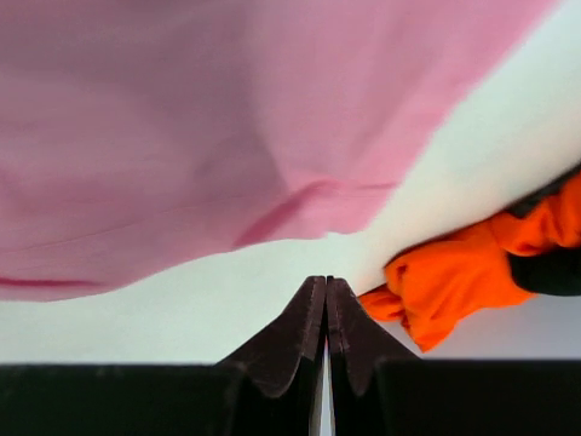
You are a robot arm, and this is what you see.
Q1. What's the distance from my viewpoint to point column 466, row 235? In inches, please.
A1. 15.1 in.

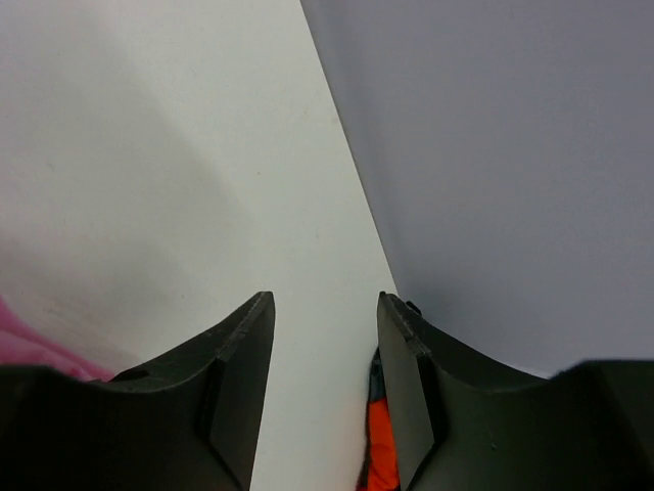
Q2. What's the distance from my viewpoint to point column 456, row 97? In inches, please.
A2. 12.8 in.

